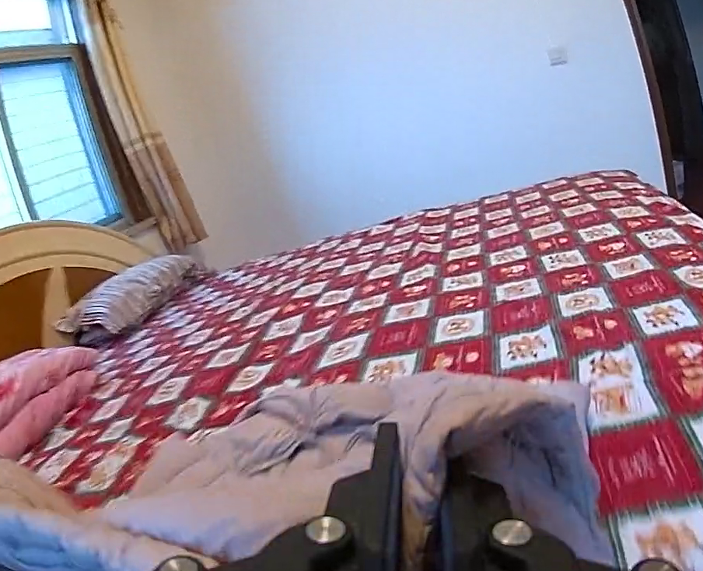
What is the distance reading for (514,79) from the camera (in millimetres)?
2099

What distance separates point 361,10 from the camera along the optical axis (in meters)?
2.13

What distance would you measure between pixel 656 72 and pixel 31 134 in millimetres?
4221

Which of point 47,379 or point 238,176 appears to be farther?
point 238,176

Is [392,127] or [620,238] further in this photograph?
[392,127]

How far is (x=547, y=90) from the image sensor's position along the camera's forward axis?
2076 millimetres

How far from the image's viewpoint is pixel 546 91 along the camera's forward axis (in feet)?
6.83

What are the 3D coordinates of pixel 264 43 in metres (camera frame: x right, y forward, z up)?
(-0.488, 2.274, 1.274)

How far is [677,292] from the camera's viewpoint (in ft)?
1.78

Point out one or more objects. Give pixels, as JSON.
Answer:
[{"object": "jacket", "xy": [194, 511]}]

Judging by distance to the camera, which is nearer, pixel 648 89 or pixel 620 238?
pixel 620 238

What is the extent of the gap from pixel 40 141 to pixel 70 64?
1.516 ft

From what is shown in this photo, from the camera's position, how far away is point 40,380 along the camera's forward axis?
969 millimetres

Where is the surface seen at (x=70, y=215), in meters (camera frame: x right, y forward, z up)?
(-1.296, 1.901, 0.336)

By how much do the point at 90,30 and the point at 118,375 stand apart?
1816 millimetres

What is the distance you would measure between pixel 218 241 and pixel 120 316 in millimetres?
1134

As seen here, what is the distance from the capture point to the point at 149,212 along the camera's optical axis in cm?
222.8

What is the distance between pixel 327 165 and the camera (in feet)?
8.01
